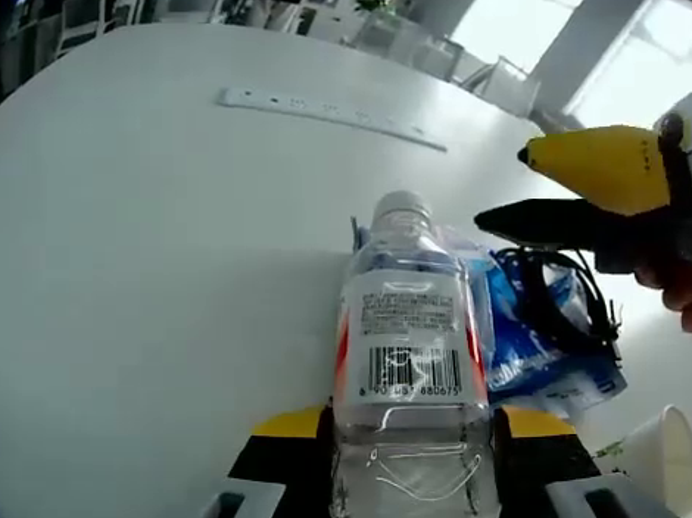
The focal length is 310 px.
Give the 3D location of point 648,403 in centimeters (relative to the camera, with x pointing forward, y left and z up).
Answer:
(18.4, -31.1, -15.3)

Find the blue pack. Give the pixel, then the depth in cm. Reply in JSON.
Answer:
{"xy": [536, 336], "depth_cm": 16.2}

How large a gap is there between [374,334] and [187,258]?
116mm

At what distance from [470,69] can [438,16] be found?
1678 mm

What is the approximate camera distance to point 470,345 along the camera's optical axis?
0.312ft

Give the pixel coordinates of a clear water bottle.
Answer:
[404, 387]

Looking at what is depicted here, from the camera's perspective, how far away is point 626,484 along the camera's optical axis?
3.6cm

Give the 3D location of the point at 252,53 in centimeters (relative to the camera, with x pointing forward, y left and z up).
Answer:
(44.8, 18.2, 35.8)

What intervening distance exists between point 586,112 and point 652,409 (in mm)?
2647

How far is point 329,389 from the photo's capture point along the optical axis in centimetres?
13.3

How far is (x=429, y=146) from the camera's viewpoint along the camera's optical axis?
372mm

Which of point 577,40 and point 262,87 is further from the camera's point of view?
point 577,40

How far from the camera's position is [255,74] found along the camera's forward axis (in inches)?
14.60

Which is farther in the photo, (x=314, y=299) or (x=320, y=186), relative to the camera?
(x=320, y=186)

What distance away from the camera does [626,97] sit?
55.78 inches

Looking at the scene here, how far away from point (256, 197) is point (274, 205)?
0.014 meters

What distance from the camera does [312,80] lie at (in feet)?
1.368

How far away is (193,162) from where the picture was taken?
0.209 meters
